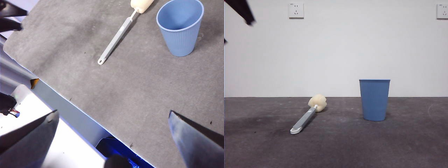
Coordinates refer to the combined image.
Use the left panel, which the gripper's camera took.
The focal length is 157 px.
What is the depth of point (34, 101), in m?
0.50
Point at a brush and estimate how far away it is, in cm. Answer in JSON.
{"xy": [115, 40], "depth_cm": 45.2}
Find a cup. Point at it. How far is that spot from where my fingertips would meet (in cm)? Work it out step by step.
Where the fingertips would meet: at (114, 114), depth ~ 13.4 cm
Cup: at (180, 26), depth ~ 35.5 cm
Ahead = object depth - fingertip depth = 35.5 - 13.4 = 22.1 cm
Right of the fingertips ~ 14.7 cm
Down from the fingertips ~ -15.4 cm
Distance = sqrt(ahead**2 + right**2 + down**2) = sqrt(22.1**2 + 14.7**2 + (-15.4)**2) = 30.7 cm
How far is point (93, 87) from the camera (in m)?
0.44
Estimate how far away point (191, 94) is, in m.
0.33
